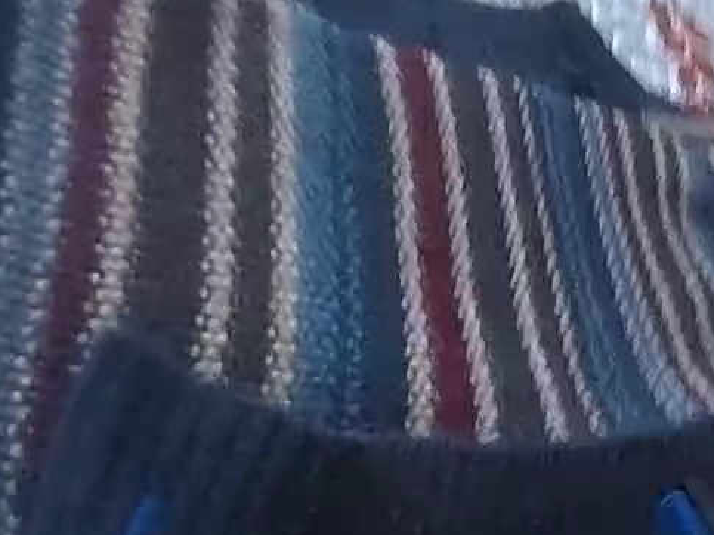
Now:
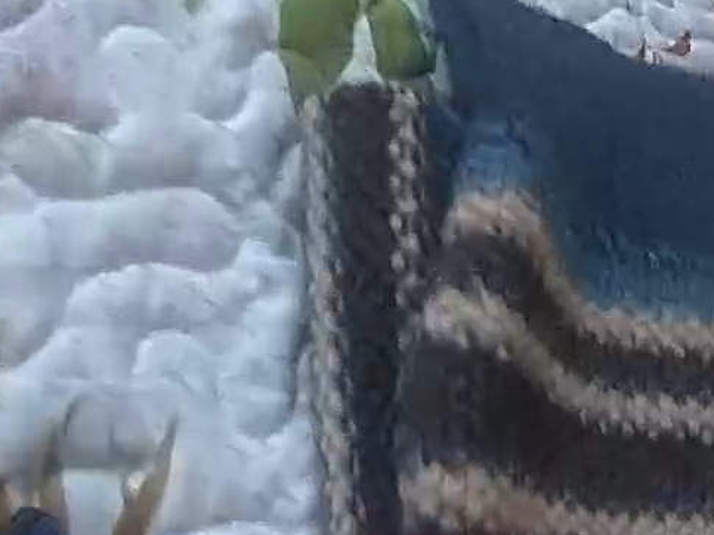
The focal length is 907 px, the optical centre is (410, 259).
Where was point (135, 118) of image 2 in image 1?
out of view
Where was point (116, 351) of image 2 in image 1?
out of view
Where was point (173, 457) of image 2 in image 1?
out of view
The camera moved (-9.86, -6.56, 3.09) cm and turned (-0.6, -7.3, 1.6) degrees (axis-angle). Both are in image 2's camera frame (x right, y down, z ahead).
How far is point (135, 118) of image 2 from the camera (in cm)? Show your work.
Same point in image 1: out of view, so can't triangulate
Depth ≈ 16.7 cm
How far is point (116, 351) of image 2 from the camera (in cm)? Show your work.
Same point in image 1: out of view, so can't triangulate
Depth ≈ 15.0 cm
